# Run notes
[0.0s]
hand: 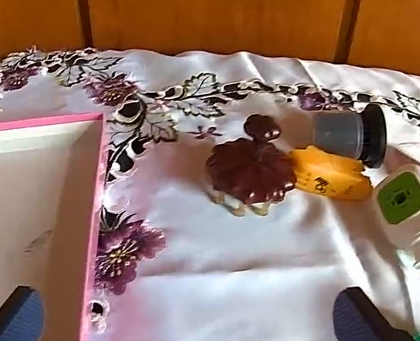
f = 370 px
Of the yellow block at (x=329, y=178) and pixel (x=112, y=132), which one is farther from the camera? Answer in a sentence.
Given pixel (x=112, y=132) and the yellow block at (x=329, y=178), the farther one from the lens is pixel (x=112, y=132).
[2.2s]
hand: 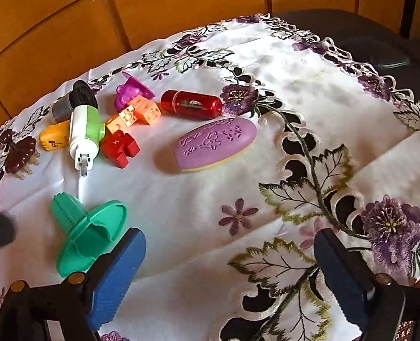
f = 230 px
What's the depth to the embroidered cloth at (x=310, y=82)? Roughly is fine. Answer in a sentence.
From the lens, the embroidered cloth at (x=310, y=82) is about 255 mm away.
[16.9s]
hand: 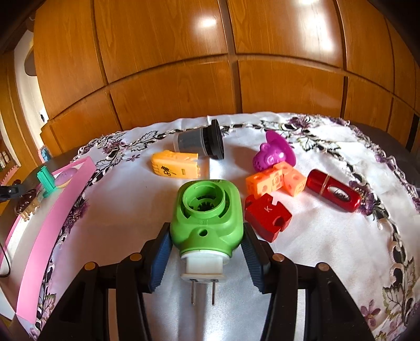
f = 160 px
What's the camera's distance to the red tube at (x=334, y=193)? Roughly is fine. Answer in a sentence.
The camera sees the red tube at (x=334, y=193) at a depth of 134 mm.
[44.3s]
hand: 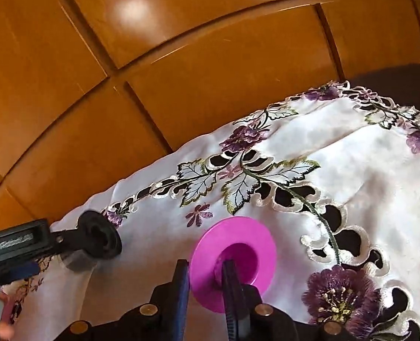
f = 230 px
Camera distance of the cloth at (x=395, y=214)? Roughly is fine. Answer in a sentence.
From the lens, the cloth at (x=395, y=214) is about 114 mm away.
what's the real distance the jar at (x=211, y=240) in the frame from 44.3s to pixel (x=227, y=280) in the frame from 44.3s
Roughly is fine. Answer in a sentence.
Taking depth into account, the jar at (x=211, y=240) in the frame from 44.3s and pixel (x=227, y=280) in the frame from 44.3s are 27 mm apart.
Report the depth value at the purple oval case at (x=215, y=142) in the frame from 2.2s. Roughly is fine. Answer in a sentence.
As far as I can tell, the purple oval case at (x=215, y=142) in the frame from 2.2s is 186 mm from the camera.
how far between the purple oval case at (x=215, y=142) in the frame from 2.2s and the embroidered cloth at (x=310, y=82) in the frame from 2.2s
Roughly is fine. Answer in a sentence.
As the crow flies, the purple oval case at (x=215, y=142) in the frame from 2.2s to the embroidered cloth at (x=310, y=82) in the frame from 2.2s is 164 mm.
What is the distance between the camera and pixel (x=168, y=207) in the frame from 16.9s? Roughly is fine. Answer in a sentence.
Seen from the camera, pixel (x=168, y=207) in the frame from 16.9s lies at a depth of 168 mm.
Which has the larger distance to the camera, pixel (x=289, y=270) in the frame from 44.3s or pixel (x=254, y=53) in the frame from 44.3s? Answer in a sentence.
Of the two, pixel (x=289, y=270) in the frame from 44.3s and pixel (x=254, y=53) in the frame from 44.3s, the farther is pixel (x=254, y=53) in the frame from 44.3s.
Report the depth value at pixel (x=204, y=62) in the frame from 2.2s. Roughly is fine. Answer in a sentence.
The image puts pixel (x=204, y=62) in the frame from 2.2s at a depth of 326 mm.
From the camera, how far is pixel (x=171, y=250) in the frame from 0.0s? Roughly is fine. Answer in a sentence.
The scene depth at pixel (x=171, y=250) in the frame from 0.0s is 236 mm.
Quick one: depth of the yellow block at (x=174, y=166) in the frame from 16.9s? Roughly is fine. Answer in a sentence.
Seen from the camera, the yellow block at (x=174, y=166) in the frame from 16.9s lies at a depth of 196 mm.
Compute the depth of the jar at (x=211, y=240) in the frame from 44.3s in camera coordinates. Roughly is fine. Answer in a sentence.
The image puts the jar at (x=211, y=240) in the frame from 44.3s at a depth of 117 mm.
